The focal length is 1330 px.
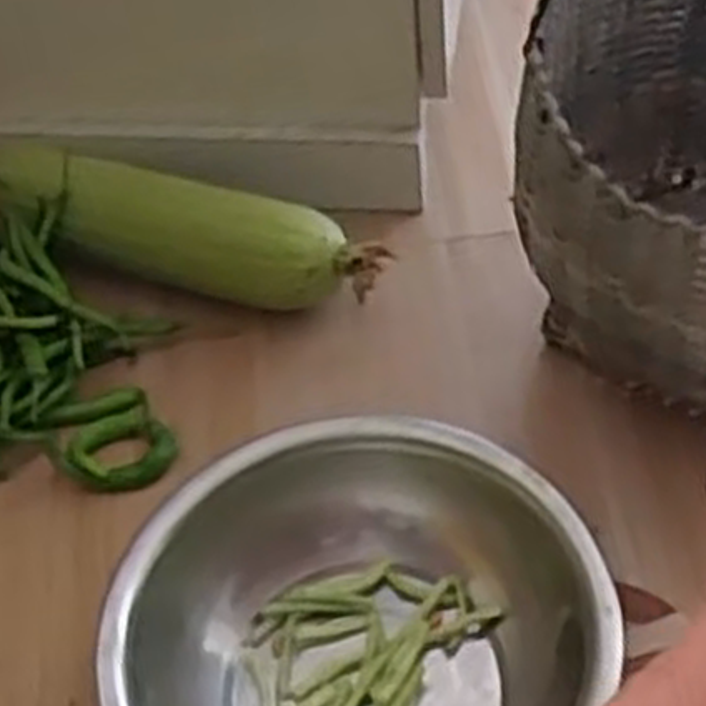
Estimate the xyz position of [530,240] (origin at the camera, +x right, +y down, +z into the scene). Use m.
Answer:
(0.110, -0.070, 0.825)

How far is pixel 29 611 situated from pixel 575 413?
38.1 cm

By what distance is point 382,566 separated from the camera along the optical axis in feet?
2.723

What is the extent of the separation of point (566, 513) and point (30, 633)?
33.8 centimetres

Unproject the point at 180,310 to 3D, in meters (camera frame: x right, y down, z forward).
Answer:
(-0.127, -0.031, 0.976)

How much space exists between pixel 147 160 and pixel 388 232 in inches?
7.66

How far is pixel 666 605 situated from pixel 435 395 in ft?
0.768

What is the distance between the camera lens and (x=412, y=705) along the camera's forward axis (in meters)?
0.775

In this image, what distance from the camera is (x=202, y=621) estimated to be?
75.7 cm

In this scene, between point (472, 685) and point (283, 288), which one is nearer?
point (472, 685)

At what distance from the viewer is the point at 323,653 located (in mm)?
806

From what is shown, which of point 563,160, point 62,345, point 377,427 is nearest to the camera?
point 563,160

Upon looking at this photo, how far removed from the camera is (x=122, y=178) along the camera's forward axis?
3.281 feet

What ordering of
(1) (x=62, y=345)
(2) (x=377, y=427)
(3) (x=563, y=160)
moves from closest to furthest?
1. (3) (x=563, y=160)
2. (2) (x=377, y=427)
3. (1) (x=62, y=345)

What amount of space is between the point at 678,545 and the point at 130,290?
17.25 inches

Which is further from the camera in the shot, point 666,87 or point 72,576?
point 666,87

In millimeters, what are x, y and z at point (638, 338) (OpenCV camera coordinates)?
(171, -9, 797)

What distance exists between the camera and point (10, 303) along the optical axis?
3.058 ft

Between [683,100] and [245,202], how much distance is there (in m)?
0.338

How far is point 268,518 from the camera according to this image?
2.574ft

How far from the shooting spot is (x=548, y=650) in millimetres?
745

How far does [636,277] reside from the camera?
0.747 m

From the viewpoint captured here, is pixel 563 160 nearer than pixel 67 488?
Yes
